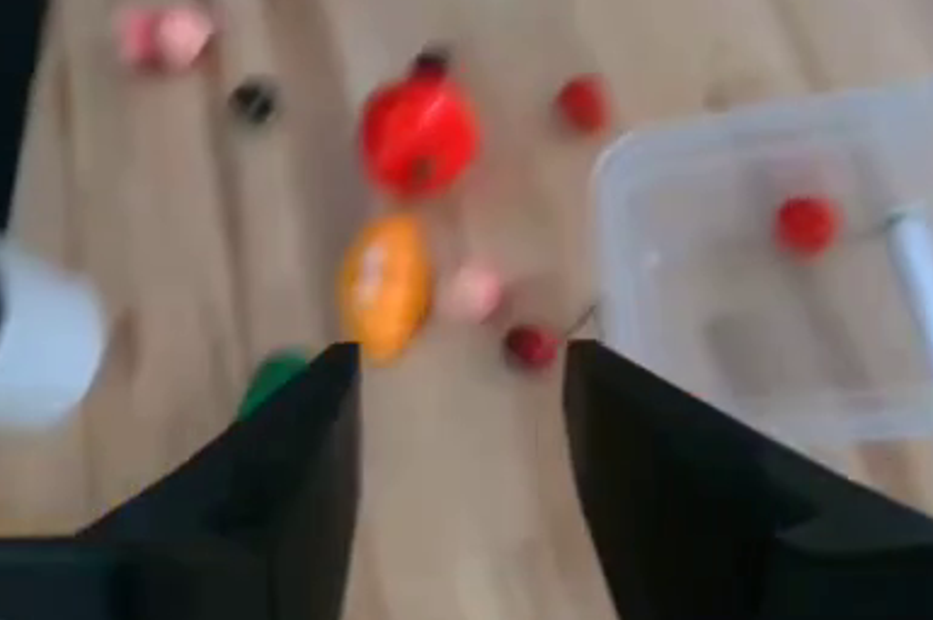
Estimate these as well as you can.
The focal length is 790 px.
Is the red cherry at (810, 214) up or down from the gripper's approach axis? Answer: down
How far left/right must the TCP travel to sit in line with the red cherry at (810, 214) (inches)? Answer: 6.8 to the right
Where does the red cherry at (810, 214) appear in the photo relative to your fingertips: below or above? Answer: above
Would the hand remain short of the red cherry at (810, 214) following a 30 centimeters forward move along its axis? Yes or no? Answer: no
